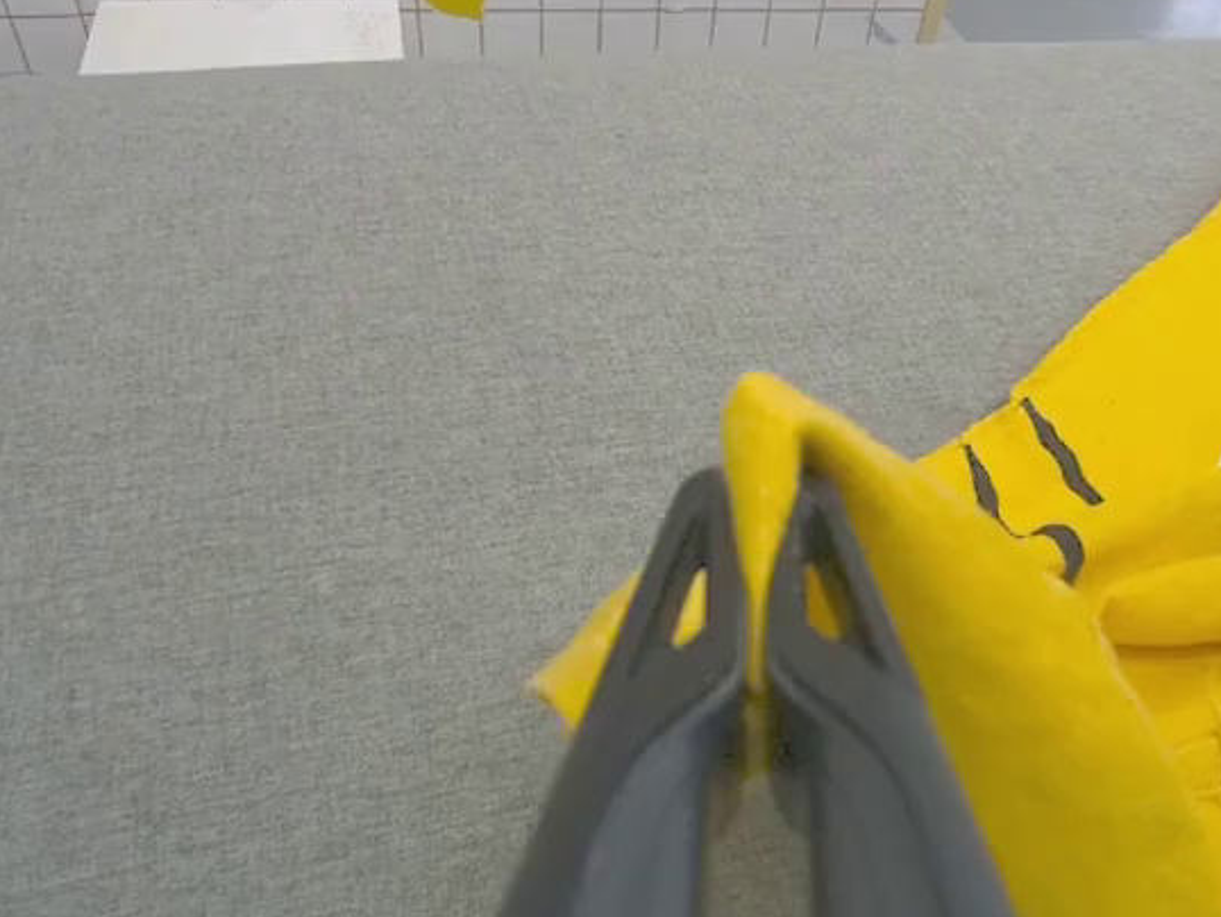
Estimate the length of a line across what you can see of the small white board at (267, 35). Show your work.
True span ≈ 22.4 cm
Edge pixels: (89, 37), (400, 34)
Span in the image = sqrt((400 - 89)^2 + (37 - 34)^2) = 311 px
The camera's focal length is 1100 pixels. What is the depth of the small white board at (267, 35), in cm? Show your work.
Distance from the camera = focal length * true span / span in the image = 1100 * 22.4 / 311 = 79.2 cm
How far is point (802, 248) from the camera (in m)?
0.342
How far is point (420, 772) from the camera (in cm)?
21.9
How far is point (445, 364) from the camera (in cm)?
29.1
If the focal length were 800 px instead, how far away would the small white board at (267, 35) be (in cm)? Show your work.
Distance from the camera = focal length * true span / span in the image = 800 * 22.4 / 311 = 57.6 cm
